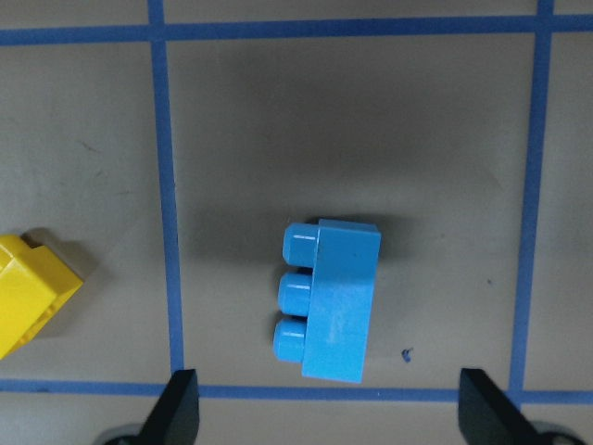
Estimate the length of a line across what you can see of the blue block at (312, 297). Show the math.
Real size: about 5.6 cm
Opposite edges: (279, 293), (371, 304)
Apparent size = sqrt((371 - 279)^2 + (304 - 293)^2) = 93 px
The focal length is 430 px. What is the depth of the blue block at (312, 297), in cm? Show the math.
Depth = focal length * real size / apparent size = 430 * 5.6 / 93 = 25.9 cm
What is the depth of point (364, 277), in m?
0.253
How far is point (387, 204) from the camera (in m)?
0.274
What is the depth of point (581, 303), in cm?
27.9
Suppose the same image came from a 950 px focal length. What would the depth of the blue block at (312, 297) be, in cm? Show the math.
Depth = focal length * real size / apparent size = 950 * 5.6 / 93 = 57.2 cm
